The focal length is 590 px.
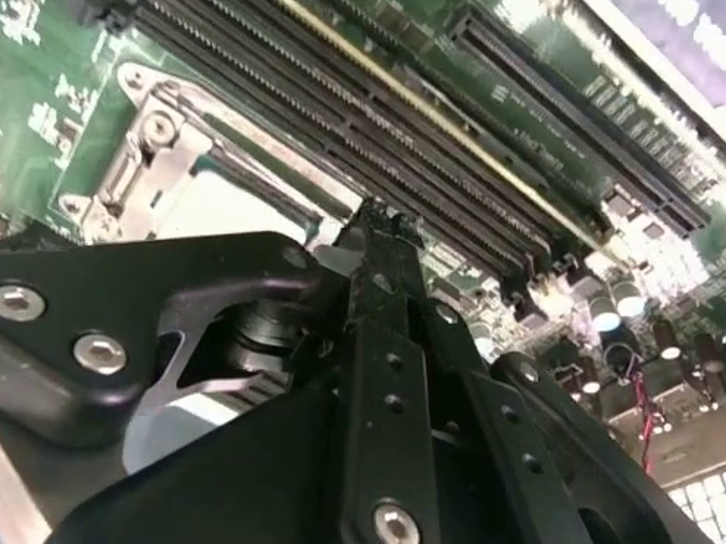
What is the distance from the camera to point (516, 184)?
16.5 centimetres

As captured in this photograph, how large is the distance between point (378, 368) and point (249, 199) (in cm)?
9.9

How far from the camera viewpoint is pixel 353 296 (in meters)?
0.113

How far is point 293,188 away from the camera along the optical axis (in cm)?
17.4

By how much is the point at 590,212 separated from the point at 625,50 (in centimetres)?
9.6

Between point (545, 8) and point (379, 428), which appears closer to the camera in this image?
point (379, 428)

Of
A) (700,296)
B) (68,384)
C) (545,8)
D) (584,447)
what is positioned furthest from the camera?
(700,296)

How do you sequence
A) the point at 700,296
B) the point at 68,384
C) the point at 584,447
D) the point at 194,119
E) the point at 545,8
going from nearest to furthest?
the point at 68,384 < the point at 584,447 < the point at 545,8 < the point at 194,119 < the point at 700,296

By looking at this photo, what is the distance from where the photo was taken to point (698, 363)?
19.8 centimetres

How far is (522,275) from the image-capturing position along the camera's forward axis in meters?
0.182

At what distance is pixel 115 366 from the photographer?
0.068 metres

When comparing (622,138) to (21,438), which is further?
(622,138)

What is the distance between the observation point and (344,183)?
6.86 inches

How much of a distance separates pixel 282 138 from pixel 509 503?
0.402 feet

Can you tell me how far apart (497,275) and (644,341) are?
0.203 feet

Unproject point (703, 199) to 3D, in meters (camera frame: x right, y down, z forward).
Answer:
(0.095, -0.020, 0.166)

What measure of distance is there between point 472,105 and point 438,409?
0.087m

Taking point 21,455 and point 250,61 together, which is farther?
point 250,61

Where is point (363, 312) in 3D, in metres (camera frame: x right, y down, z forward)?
(0.000, 0.007, 0.106)

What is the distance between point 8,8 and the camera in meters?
0.149

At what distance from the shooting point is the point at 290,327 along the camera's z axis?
109 millimetres

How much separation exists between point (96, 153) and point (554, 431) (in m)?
0.151

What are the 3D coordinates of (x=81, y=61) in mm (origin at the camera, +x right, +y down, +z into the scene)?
(-78, -58, 157)
